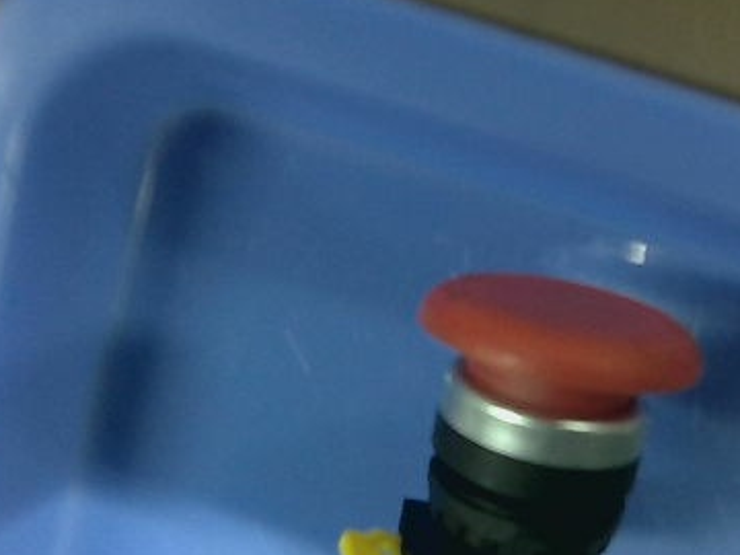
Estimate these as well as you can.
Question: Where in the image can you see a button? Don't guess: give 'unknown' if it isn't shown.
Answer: (562, 340)

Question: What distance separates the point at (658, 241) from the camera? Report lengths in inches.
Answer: Relative to the camera, the point at (658, 241) sits at a depth of 8 in.

